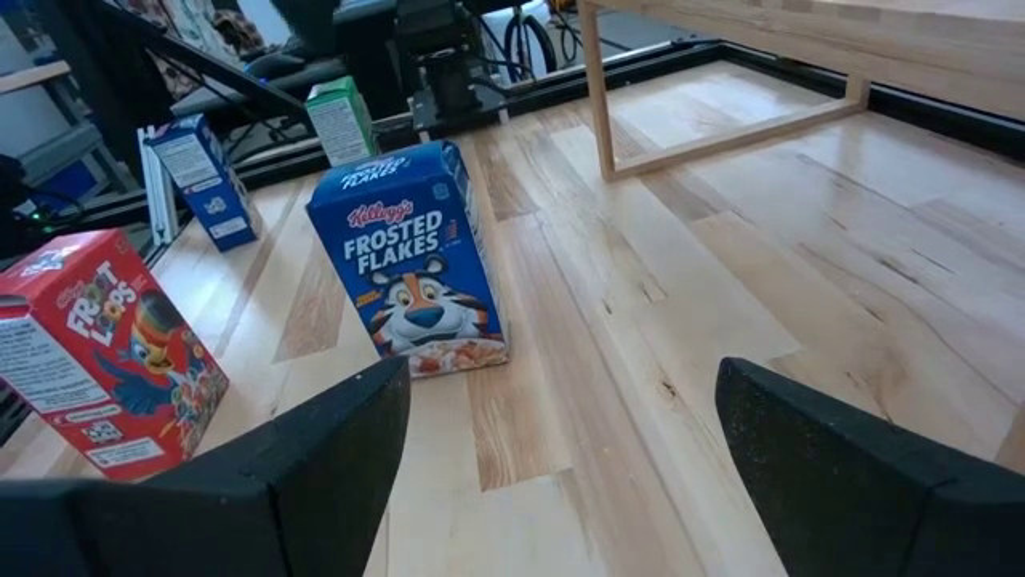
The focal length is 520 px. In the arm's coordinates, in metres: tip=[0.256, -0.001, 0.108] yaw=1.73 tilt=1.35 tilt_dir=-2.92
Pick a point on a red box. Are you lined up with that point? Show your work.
Red box: at (108, 366)
Where the gripper would land if it went straight down: below the picture
Offset right in the picture ≈ -0.234 m
Offset up in the picture ≈ 0.113 m
Picture right, in the arm's axes = (cos(yaw), sin(yaw)) = (cos(1.73), sin(1.73)) = (-0.159, 0.987)
Picture up, in the arm's axes = (-sin(yaw), cos(yaw)) = (-0.987, -0.159)
Move = offset right · picture right + offset up · picture up = -0.234 · (-0.159, 0.987) + 0.113 · (-0.987, -0.159) = (-0.074, -0.249) m
New position = tip + move = (0.256, -0.001) + (-0.074, -0.249) = (0.182, -0.250) m
Distance to move = √((-0.074)² + (-0.249)²) = 0.260 m
Lined up (within 0.02 m)? 0.260 ≥ 0.02, so no
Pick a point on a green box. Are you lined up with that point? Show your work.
Green box: at (337, 106)
Where the gripper would land if it went straight down: below the picture
Offset right in the picture ≈ -0.186 m
Offset up in the picture ≈ 0.409 m
Picture right, in the arm's axes = (cos(yaw), sin(yaw)) = (cos(1.73), sin(1.73)) = (-0.159, 0.987)
Picture up, in the arm's axes = (-sin(yaw), cos(yaw)) = (-0.987, -0.159)
Move = offset right · picture right + offset up · picture up = -0.186 · (-0.159, 0.987) + 0.409 · (-0.987, -0.159) = (-0.374, -0.249) m
New position = tip + move = (0.256, -0.001) + (-0.374, -0.249) = (-0.118, -0.250) m
Distance to move = √((-0.374)² + (-0.249)²) = 0.449 m
Lined up (within 0.02 m)? 0.449 ≥ 0.02, so no
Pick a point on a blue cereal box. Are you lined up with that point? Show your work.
Blue cereal box: at (393, 207)
Where the gripper would land if it went straight down: below the picture
Offset right in the picture ≈ -0.076 m
Offset up in the picture ≈ 0.150 m
Picture right, in the arm's axes = (cos(yaw), sin(yaw)) = (cos(1.73), sin(1.73)) = (-0.159, 0.987)
Picture up, in the arm's axes = (-sin(yaw), cos(yaw)) = (-0.987, -0.159)
Move = offset right · picture right + offset up · picture up = -0.076 · (-0.159, 0.987) + 0.150 · (-0.987, -0.159) = (-0.136, -0.099) m
New position = tip + move = (0.256, -0.001) + (-0.136, -0.099) = (0.120, -0.100) m
Distance to move = √((-0.136)² + (-0.099)²) = 0.168 m
Lined up (within 0.02 m)? 0.168 ≥ 0.02, so no
